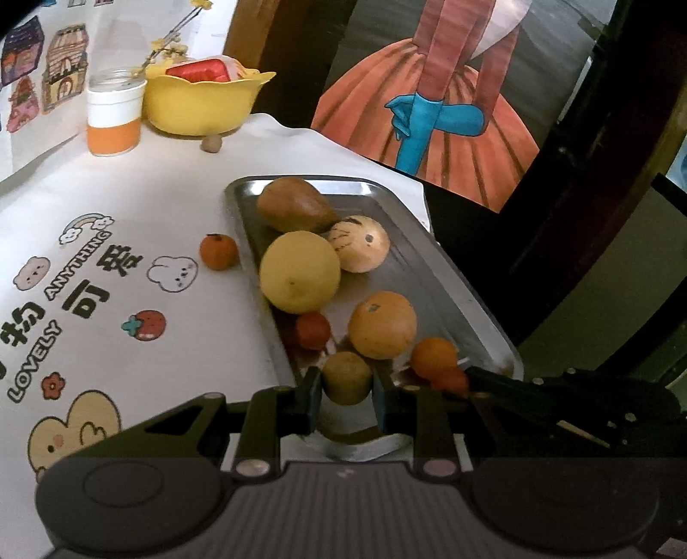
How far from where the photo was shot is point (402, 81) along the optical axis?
621 mm

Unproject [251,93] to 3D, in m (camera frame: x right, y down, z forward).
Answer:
(-0.131, -0.285, 0.362)

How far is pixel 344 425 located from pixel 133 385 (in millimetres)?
127

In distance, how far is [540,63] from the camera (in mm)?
520

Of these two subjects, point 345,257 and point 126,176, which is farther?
point 126,176

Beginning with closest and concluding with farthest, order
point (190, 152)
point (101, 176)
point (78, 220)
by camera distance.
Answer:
point (78, 220) < point (101, 176) < point (190, 152)

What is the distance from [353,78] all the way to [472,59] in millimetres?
296

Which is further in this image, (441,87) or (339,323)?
(441,87)

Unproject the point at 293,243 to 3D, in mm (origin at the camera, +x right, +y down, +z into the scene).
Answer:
(-33, -34, 196)

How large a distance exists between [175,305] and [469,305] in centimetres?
24.7

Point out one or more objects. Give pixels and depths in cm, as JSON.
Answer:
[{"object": "tan fruit", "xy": [359, 242], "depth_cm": 25.0}, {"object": "metal tray", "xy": [467, 296], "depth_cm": 28.4}, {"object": "small greenish-brown fruit", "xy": [346, 376], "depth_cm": 14.0}, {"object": "yellow bowl", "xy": [202, 103], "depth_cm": 32.1}, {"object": "little red fruit", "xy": [313, 330], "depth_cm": 19.9}, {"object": "brown pear", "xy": [293, 205], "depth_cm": 25.9}]

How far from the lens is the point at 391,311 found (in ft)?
0.66

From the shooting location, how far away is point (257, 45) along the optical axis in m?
0.41

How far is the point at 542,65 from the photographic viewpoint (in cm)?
52.3

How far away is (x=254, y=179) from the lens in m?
0.32

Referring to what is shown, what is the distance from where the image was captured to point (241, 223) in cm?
26.1

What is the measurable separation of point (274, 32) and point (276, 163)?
305mm

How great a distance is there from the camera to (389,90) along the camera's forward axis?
0.64 metres
